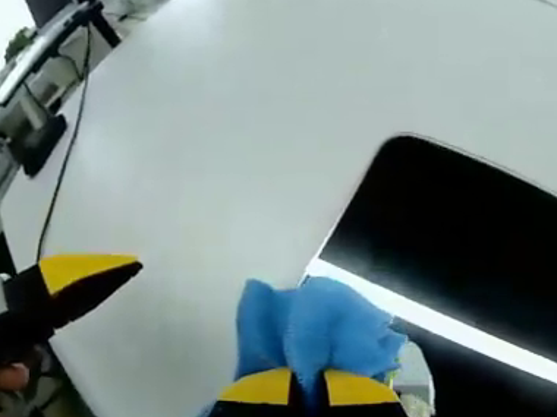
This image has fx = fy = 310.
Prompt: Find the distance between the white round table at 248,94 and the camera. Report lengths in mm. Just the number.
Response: 237

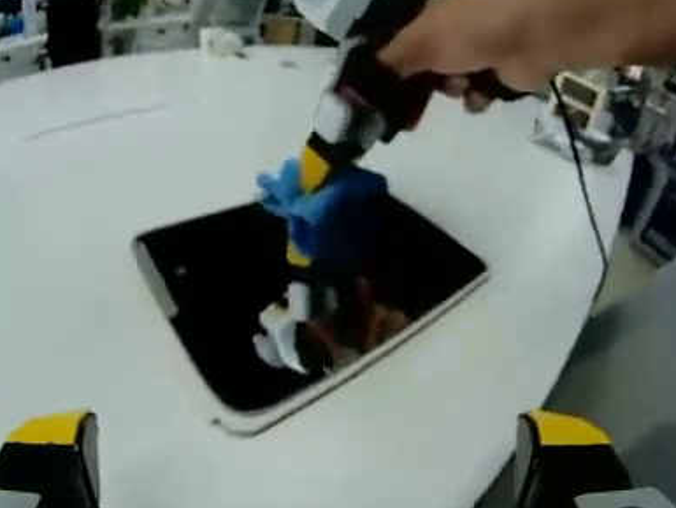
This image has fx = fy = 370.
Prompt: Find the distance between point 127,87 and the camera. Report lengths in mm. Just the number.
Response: 566

